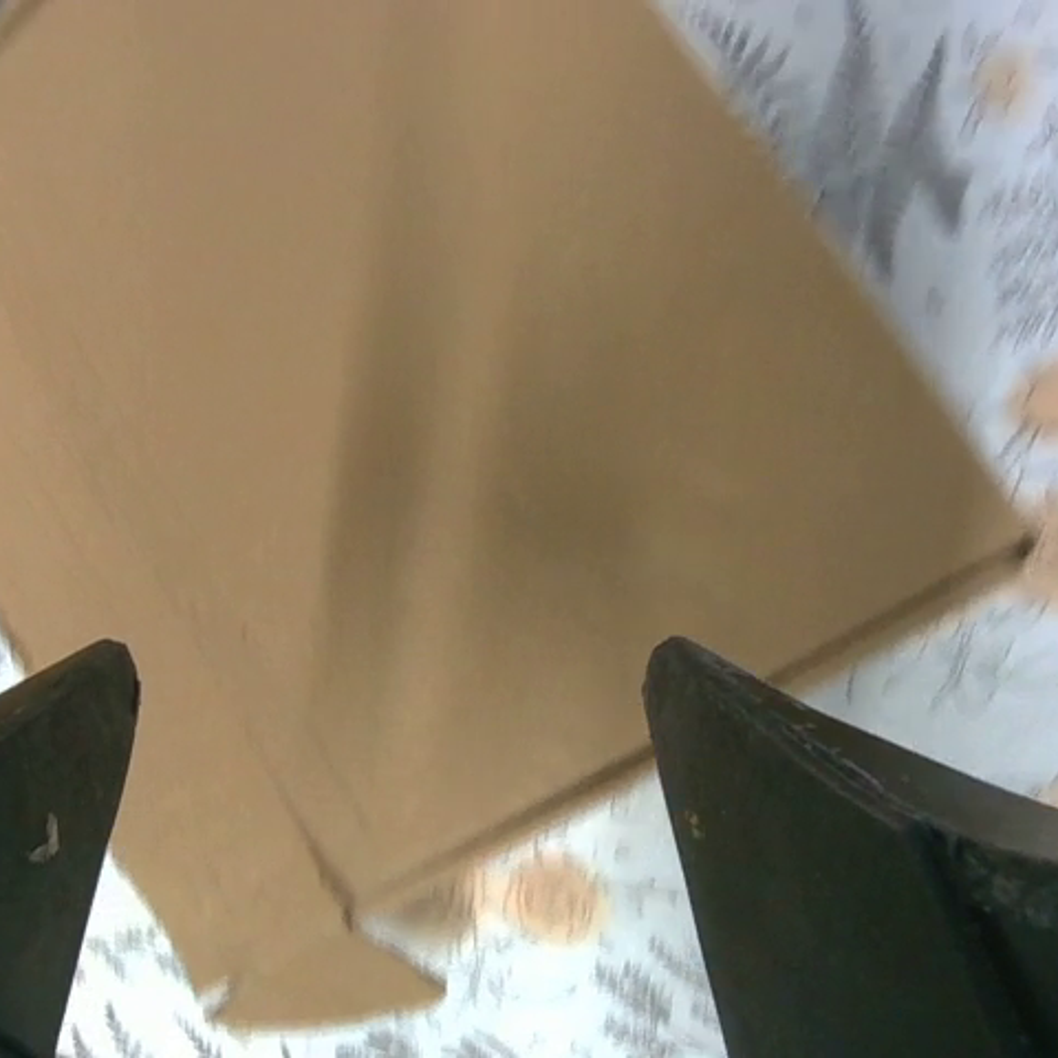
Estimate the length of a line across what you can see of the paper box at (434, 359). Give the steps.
True size ≈ 22.6 cm
Edge pixels: (24, 651), (748, 136)
Size in pixels = sqrt((748 - 24)^2 + (651 - 136)^2) = 888 px
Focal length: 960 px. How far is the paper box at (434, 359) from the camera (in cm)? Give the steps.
Distance = focal length * true size / size in pixels = 960 * 22.6 / 888 = 24.4 cm
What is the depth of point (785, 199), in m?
0.199
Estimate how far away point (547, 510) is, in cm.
22.2
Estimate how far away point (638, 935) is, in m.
0.285
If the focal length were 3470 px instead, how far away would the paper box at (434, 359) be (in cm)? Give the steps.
Distance = focal length * true size / size in pixels = 3470 * 22.6 / 888 = 88.3 cm
